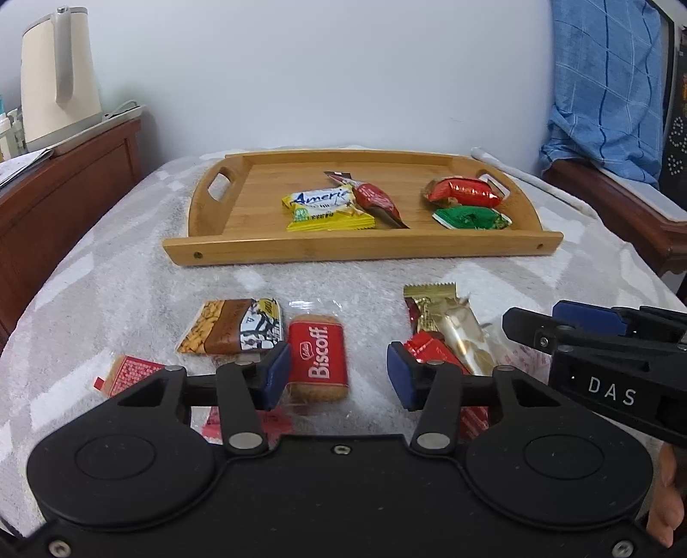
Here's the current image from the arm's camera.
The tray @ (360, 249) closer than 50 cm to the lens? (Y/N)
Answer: Y.
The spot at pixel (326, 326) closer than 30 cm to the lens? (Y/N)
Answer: Y.
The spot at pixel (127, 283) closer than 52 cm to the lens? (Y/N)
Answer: Y.
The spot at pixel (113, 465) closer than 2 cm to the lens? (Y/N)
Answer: N.
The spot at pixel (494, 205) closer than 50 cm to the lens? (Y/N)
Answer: Y.
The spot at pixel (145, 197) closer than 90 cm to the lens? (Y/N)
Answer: Y.
